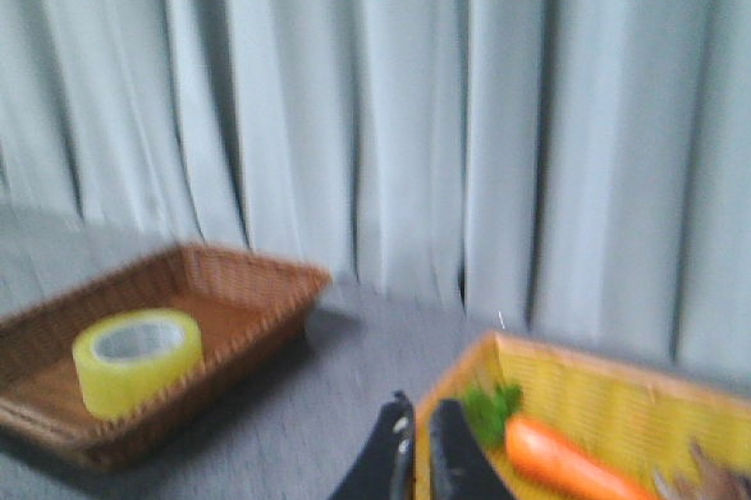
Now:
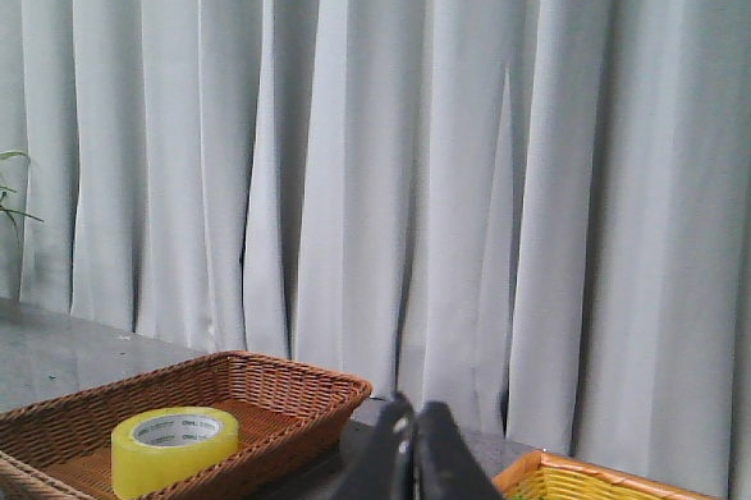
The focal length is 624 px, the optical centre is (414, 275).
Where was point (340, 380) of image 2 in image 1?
[300, 273]
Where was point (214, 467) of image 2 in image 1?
[182, 382]
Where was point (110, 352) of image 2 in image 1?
[60, 244]
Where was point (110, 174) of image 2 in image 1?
[20, 47]
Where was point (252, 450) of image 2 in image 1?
[218, 359]
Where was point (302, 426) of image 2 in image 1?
[266, 327]
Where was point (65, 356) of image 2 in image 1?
[13, 252]
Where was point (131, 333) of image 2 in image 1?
[78, 218]
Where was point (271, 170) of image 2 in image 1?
[199, 41]
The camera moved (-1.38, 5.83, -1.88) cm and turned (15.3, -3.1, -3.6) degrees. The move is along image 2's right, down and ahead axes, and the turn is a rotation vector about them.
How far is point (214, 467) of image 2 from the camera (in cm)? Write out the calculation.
Match in image 1: (182, 382)
Lens distortion: small
Corrected for the turn = (182, 382) rotated by (-15.3, 3.1, 3.6) degrees = (190, 547)
Disparity in y = 547 - 467 = 80 px
Pixels from centre = 547 - 275 = 272 px
Depth = (focal length × move down - pixels from centre × move ahead) / disparity = (624 × 5.83 - 272 × (-1.88)) / 80 = (3637.92 - (-511.36)) / 80 = 4149.28 / 80 = 51.9 cm
